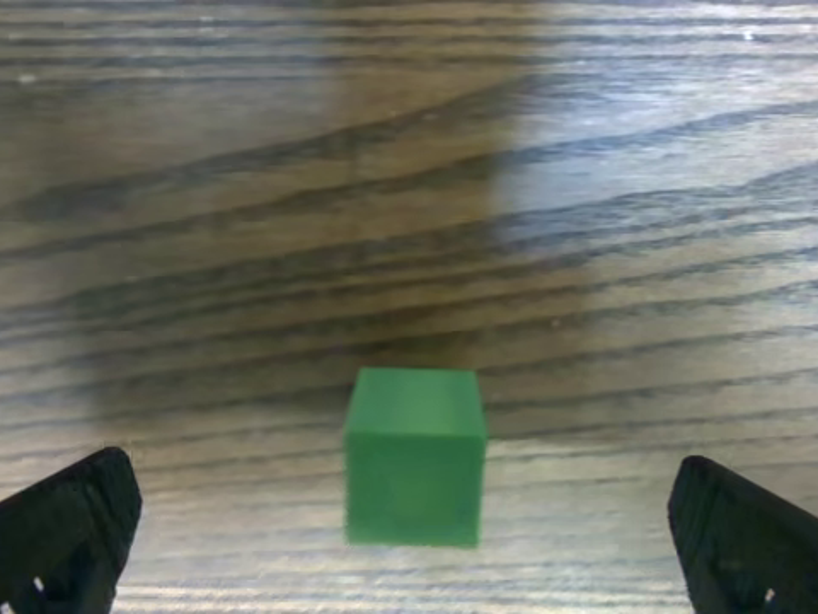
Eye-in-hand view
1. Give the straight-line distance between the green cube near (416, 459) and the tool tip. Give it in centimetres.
I estimate 0.4 cm.
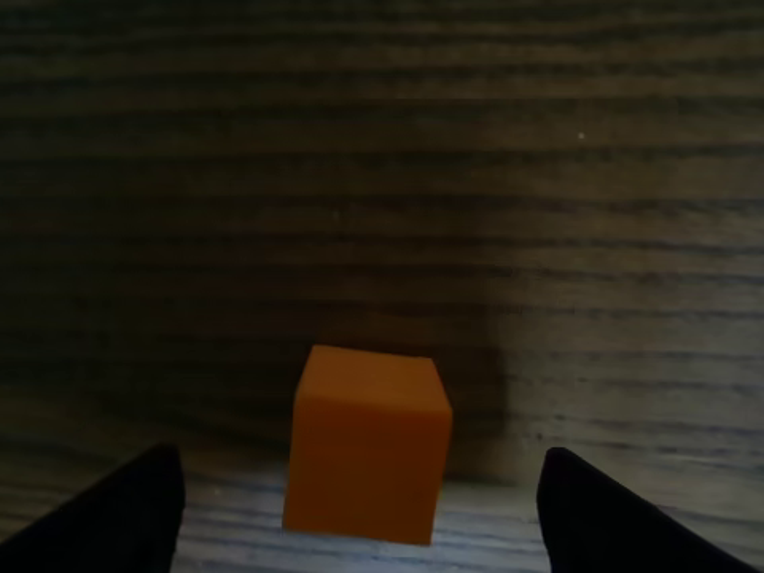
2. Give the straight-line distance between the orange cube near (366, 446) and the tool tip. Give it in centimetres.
I estimate 1.4 cm.
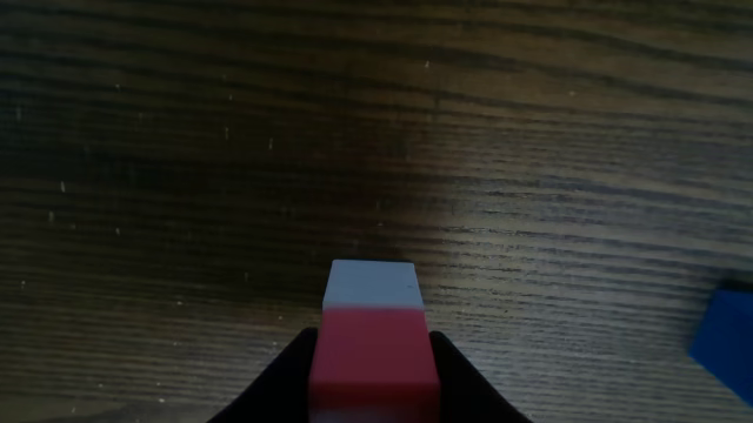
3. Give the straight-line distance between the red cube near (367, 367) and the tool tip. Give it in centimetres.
I estimate 2.8 cm.
